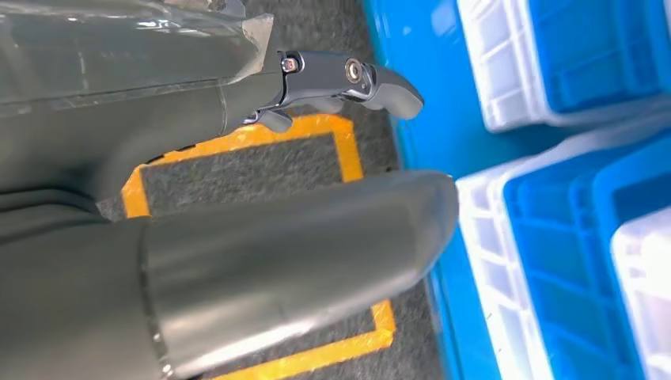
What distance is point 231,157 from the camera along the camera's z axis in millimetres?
685
